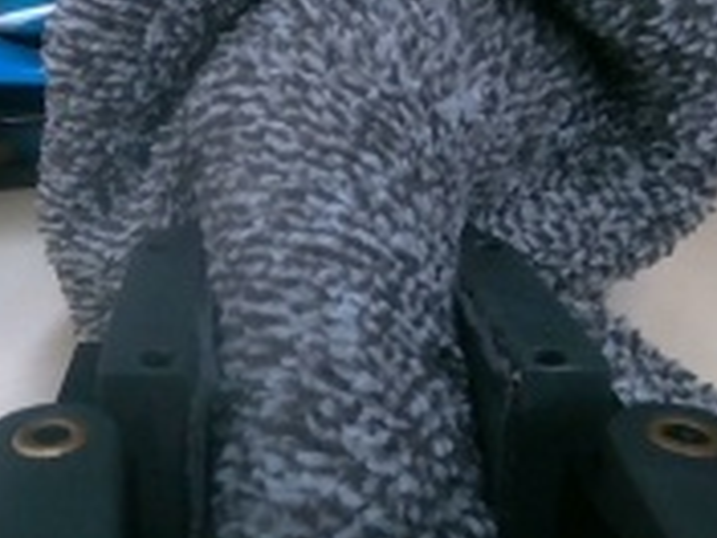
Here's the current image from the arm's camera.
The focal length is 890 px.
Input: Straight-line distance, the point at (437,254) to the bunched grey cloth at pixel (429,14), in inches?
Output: 1 inch.
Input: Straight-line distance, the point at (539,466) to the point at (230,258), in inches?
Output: 1 inch.
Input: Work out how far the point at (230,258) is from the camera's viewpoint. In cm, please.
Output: 8 centimeters.
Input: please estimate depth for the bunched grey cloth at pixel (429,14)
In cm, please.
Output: 9 centimeters.
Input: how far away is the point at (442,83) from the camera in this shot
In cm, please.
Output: 9 centimeters.
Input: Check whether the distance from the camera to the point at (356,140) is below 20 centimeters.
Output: Yes.
